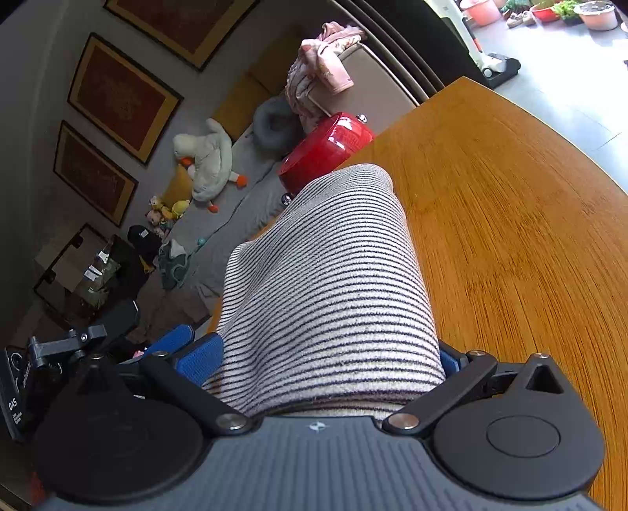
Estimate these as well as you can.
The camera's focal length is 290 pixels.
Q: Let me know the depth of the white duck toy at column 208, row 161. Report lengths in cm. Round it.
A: roughly 169 centimetres
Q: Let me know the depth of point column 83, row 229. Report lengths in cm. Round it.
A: roughly 244 centimetres
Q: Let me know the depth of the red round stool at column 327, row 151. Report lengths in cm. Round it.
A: roughly 60 centimetres
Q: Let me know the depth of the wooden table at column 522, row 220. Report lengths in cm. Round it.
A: roughly 14 centimetres
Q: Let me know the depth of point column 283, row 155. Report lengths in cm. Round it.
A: roughly 150 centimetres
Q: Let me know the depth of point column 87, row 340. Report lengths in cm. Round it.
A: roughly 14 centimetres
